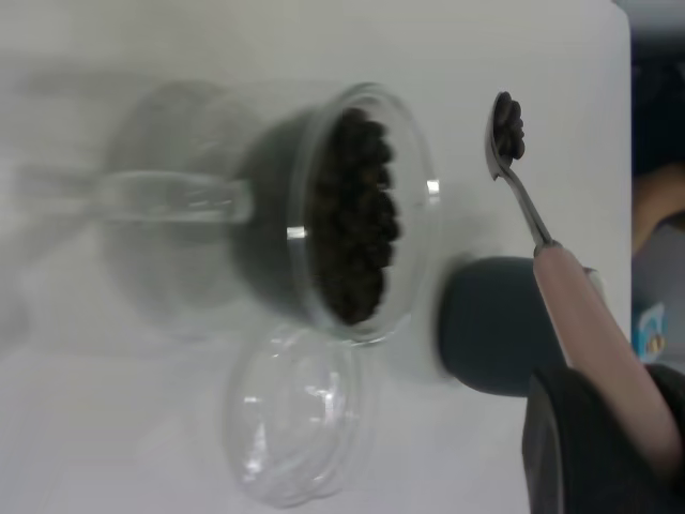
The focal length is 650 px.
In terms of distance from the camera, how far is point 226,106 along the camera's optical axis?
0.920ft

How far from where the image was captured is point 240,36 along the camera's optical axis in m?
0.287

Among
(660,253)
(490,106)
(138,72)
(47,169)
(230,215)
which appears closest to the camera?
(230,215)

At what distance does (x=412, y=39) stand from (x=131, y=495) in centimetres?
30.4

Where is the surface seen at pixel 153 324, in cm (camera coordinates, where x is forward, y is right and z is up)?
(25.3, -7.6, -2.3)

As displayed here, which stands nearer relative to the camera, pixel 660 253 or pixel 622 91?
pixel 622 91

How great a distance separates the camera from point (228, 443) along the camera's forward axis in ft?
0.948

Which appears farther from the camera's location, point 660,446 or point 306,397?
point 306,397

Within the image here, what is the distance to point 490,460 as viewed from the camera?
1.730 ft

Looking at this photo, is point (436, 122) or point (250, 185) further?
point (436, 122)

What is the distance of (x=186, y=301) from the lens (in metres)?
0.265

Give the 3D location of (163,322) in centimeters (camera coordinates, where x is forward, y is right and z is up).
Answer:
(25.7, -7.3, -2.3)

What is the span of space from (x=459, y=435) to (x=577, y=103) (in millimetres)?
401

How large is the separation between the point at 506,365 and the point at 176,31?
26.6 centimetres

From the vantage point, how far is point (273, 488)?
31.4 cm

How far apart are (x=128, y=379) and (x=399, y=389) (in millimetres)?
201

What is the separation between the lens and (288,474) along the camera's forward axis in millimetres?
323

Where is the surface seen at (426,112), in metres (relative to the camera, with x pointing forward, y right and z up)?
(0.426, 0.050, 0.098)

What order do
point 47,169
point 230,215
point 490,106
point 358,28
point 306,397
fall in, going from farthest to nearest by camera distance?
1. point 490,106
2. point 358,28
3. point 306,397
4. point 47,169
5. point 230,215

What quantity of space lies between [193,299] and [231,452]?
0.073m

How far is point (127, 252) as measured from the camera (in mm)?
242

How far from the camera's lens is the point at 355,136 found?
0.720ft

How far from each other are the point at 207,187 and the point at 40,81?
0.239 ft
